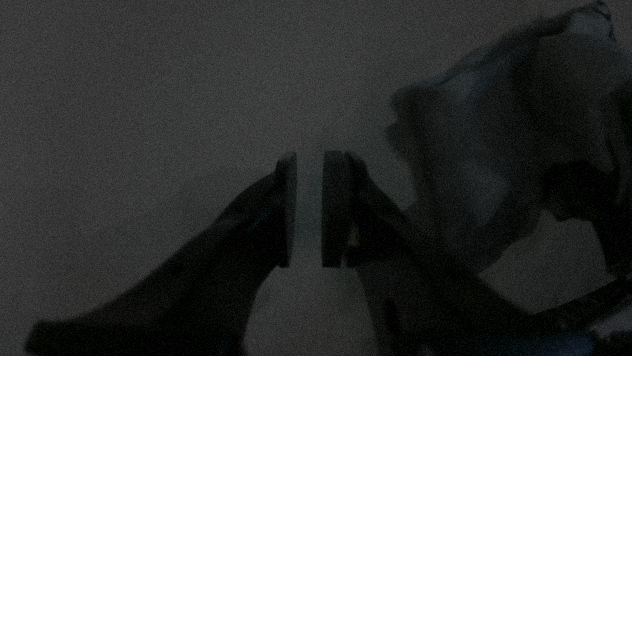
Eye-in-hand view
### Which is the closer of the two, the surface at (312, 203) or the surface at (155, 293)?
the surface at (155, 293)

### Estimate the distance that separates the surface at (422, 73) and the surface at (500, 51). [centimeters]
5.9 cm

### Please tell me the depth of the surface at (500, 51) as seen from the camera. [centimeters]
19.8 cm

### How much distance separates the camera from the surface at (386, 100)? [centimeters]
19.5 cm

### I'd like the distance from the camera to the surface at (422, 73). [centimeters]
20.1 cm

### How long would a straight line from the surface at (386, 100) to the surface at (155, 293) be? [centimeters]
18.1 cm

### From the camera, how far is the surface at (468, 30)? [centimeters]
20.8 cm

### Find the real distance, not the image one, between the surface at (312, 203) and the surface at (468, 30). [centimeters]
18.3 cm

